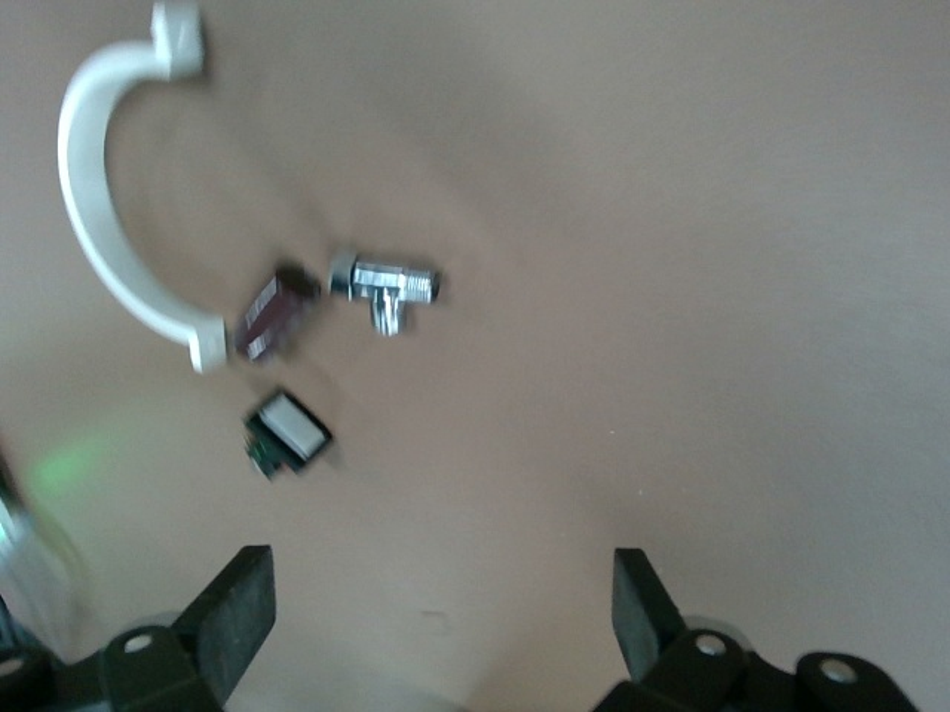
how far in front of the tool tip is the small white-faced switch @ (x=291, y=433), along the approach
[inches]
Approximately 7.9 in.

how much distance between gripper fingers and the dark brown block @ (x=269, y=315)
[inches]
I'd put it at 8.5 in.

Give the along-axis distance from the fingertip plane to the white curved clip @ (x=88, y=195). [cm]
19.5 cm from the fingertips.

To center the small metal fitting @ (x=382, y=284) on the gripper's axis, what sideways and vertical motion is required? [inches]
Move 1.6 in to the left and 3.6 in up.

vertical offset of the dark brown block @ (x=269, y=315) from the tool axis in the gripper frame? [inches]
The gripper's vertical error to the dark brown block @ (x=269, y=315), expressed in its own frame, is 2.9 in up.

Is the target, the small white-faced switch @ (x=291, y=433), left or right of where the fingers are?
I'm going with left.

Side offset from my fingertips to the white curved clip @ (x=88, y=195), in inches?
Just about 9.0 in to the left.

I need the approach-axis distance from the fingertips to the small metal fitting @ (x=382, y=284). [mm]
About 150 mm along the axis.

